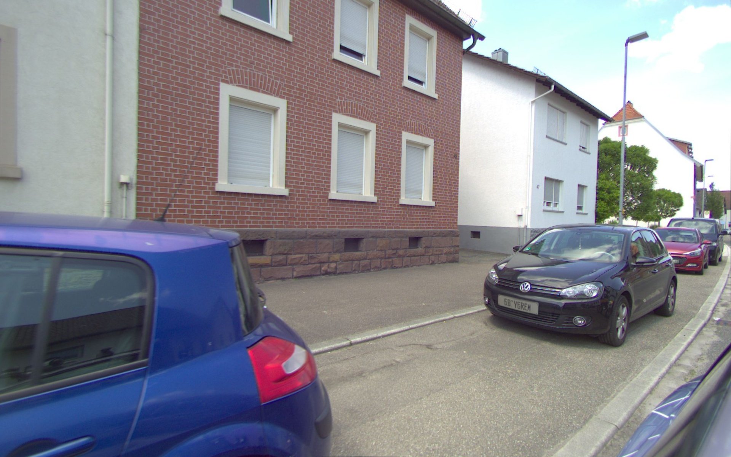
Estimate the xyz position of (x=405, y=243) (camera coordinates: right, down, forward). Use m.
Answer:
(1.19, 0.49, 10.01)

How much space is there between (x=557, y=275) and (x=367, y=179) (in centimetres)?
532

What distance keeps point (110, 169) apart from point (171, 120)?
1.19m

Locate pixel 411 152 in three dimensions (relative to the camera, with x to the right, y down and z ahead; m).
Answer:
(1.41, -1.90, 10.41)

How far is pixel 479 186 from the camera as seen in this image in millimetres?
16745

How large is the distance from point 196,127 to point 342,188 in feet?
11.3

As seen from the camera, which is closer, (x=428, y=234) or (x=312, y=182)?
(x=312, y=182)

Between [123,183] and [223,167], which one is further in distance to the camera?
[223,167]

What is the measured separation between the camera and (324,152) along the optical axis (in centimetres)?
826

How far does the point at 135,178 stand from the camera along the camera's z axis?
19.2 ft

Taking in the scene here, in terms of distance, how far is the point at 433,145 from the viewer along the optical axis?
1077cm

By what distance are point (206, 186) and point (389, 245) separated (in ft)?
15.5

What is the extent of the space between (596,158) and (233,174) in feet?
64.6

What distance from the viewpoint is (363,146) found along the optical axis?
9.20 metres

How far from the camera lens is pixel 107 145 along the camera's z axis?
5537mm

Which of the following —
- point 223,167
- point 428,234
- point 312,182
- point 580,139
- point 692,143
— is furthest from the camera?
point 692,143

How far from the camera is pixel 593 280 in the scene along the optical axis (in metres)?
4.54

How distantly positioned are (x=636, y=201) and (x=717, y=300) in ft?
55.9

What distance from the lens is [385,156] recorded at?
950cm

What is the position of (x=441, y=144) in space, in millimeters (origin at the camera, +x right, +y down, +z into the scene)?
(2367, -2235, 11047)

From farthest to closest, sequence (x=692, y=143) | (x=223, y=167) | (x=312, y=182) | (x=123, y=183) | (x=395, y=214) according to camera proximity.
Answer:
(x=692, y=143)
(x=395, y=214)
(x=312, y=182)
(x=223, y=167)
(x=123, y=183)

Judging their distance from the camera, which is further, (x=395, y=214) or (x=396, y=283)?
(x=395, y=214)

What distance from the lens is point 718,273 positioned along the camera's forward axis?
12053 mm
